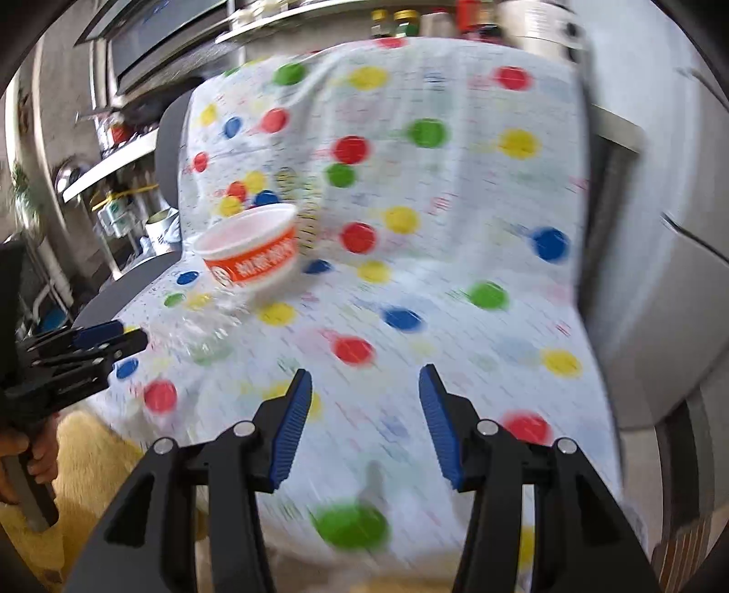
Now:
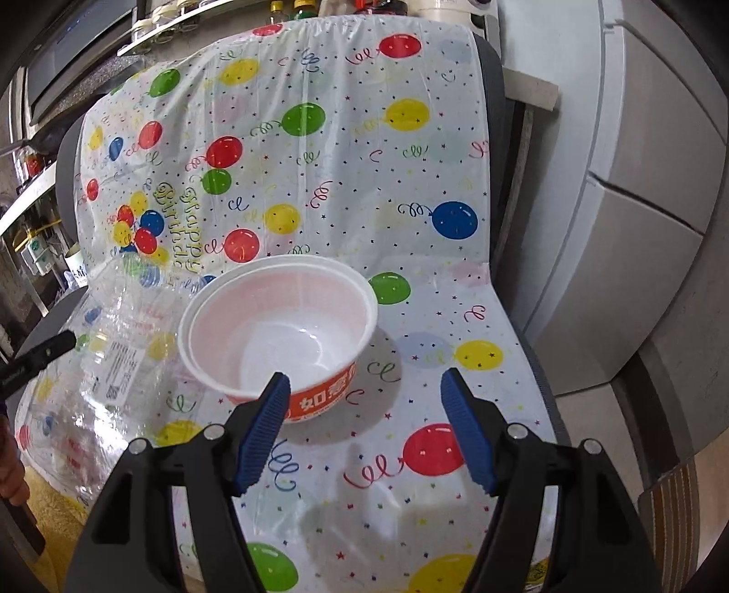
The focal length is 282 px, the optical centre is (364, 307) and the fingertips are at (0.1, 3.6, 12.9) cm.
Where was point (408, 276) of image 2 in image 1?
[507, 288]
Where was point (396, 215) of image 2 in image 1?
[502, 232]
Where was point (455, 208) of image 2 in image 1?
[552, 234]
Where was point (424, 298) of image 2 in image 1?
[519, 309]
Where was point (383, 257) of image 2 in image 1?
[487, 268]
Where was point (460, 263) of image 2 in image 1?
[552, 284]
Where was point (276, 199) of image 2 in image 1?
[396, 201]
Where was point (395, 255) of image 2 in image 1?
[498, 268]
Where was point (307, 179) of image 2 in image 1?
[426, 188]
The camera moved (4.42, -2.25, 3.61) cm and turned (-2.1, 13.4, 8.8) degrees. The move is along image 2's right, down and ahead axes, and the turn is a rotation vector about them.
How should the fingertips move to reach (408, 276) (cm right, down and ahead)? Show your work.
In image 1: (507, 288)
Lens distortion: too large to triangulate
Depth by eye ≈ 32.2 cm
Right of the camera ≈ 5.1 cm
Down from the camera ≈ -3.7 cm
From the fingertips = (right, down, depth) - fingertips = (5.1, -3.7, 32.2) - (0.1, 3.6, 12.9) = (5.0, -7.3, 19.3) cm
Between the fingers? no
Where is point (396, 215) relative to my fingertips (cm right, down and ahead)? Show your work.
In image 1: (502, 232)
Lens distortion: too large to triangulate
Depth by eye ≈ 30.9 cm
Right of the camera ≈ 3.7 cm
Down from the camera ≈ -10.6 cm
From the fingertips = (right, down, depth) - fingertips = (3.7, -10.6, 30.9) - (0.1, 3.6, 12.9) = (3.6, -14.2, 18.0) cm
Between the fingers? no
